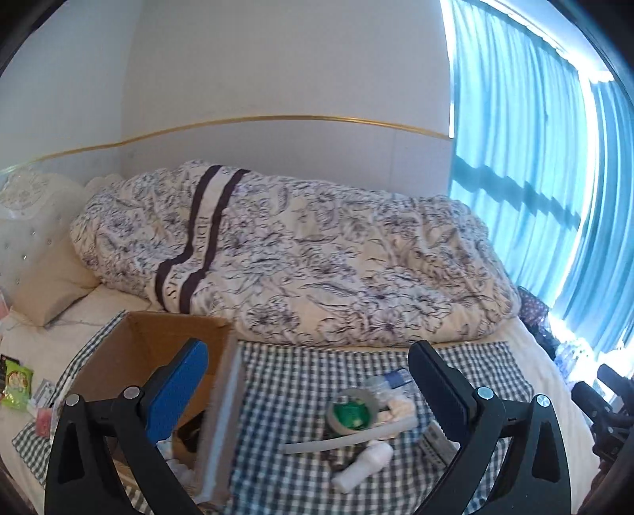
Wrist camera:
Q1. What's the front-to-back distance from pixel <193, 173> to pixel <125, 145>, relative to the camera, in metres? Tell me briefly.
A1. Approximately 0.381m.

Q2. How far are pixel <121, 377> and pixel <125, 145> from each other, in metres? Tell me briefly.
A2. 1.619m

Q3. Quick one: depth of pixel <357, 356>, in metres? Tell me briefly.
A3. Maybe 0.496m.

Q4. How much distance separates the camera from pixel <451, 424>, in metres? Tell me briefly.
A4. Approximately 0.062m.

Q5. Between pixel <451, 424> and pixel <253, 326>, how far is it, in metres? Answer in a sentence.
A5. I'd say 0.482m.

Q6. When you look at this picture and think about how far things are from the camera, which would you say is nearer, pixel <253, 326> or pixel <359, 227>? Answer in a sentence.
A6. The closer one is pixel <253, 326>.

